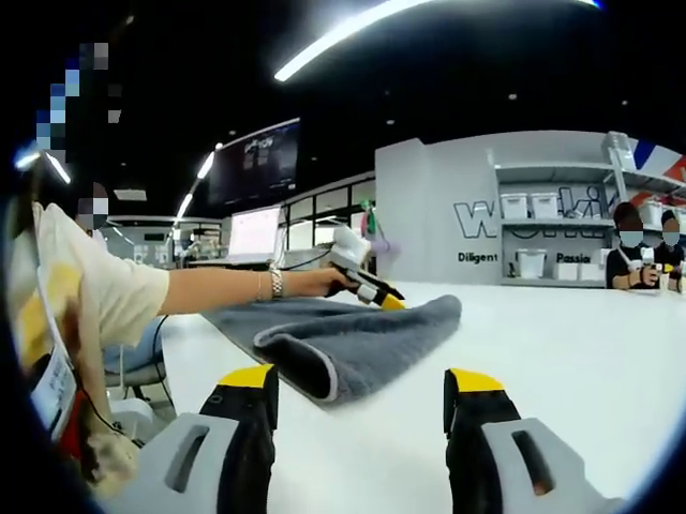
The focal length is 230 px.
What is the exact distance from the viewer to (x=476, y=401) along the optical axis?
0.222 feet

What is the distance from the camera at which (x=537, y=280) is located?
1.590m

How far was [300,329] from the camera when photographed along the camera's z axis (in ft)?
1.025

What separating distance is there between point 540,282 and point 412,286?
4.979 ft

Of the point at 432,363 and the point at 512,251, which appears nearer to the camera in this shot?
the point at 432,363

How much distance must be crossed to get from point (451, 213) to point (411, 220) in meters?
0.553

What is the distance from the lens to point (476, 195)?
245.8cm

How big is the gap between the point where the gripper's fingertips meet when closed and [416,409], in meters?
0.078

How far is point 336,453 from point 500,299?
705mm

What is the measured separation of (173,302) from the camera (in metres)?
0.272

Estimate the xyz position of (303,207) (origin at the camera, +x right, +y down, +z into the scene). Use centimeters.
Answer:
(-129.6, -150.6, 534.6)

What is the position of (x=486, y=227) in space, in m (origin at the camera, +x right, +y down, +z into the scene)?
(1.576, -0.497, 2.415)

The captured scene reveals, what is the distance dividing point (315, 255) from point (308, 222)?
9.485 feet

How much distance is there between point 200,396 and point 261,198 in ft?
3.081

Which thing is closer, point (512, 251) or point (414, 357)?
point (414, 357)

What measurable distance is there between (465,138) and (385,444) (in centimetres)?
333.6

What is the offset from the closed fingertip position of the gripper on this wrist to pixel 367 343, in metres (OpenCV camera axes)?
(0.002, 0.040, 0.151)

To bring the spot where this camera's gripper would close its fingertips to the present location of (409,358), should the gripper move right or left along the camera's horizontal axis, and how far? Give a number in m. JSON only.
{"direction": "right", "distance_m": 0.051}

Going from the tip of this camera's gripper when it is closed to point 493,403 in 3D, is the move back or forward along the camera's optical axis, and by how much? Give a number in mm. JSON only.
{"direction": "back", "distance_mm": 64}

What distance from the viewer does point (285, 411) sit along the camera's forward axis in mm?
153

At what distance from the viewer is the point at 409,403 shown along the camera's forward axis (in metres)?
0.167

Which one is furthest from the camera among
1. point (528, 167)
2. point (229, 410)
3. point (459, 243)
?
point (459, 243)

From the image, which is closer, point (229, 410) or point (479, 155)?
point (229, 410)

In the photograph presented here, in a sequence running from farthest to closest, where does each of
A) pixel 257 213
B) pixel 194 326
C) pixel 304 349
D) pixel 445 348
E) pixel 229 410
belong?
1. pixel 257 213
2. pixel 194 326
3. pixel 445 348
4. pixel 304 349
5. pixel 229 410

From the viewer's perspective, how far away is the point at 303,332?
1.020 feet

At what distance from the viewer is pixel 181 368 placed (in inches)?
7.35

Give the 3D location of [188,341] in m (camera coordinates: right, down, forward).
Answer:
(-0.267, 0.115, 0.273)
